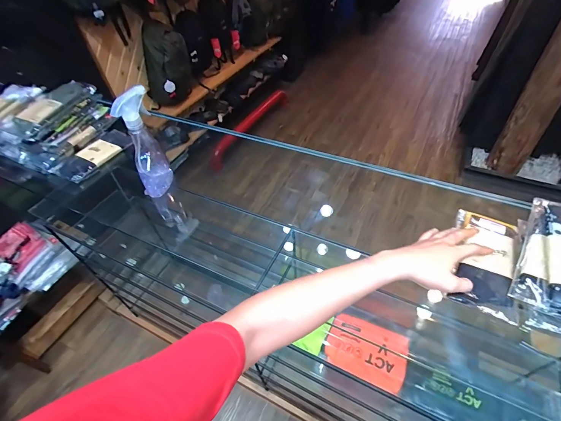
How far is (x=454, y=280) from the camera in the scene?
17.05 inches

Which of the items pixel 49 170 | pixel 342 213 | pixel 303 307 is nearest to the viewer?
pixel 303 307

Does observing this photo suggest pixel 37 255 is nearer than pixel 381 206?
Yes

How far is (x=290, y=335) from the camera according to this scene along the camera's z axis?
0.395 m

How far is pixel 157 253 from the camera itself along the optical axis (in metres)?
1.644

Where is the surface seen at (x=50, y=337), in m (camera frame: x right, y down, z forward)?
(-1.134, 0.626, 1.455)

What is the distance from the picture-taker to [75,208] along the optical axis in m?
1.167

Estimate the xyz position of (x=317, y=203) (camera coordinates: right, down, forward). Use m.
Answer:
(0.285, -0.056, 2.246)

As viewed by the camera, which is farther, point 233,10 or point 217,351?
point 233,10

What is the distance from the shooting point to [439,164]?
94.93 inches

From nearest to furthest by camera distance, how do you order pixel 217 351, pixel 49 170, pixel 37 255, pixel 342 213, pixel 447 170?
pixel 217 351, pixel 49 170, pixel 37 255, pixel 342 213, pixel 447 170

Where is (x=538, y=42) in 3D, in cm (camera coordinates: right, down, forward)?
(160.3, -104.6, 183.3)

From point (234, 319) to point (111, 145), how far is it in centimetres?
61.9

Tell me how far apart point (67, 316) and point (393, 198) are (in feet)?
7.066

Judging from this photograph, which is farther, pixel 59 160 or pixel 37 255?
pixel 37 255

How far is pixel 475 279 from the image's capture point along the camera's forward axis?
1.561 ft

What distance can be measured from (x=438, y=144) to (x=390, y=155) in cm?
40.8

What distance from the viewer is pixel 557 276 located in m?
0.413

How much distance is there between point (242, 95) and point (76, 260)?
6.270ft

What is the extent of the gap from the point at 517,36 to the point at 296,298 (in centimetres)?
246.9

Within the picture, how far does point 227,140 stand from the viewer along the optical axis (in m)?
2.501

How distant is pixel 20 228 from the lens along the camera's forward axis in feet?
4.245

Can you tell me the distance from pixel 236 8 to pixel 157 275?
78.33 inches
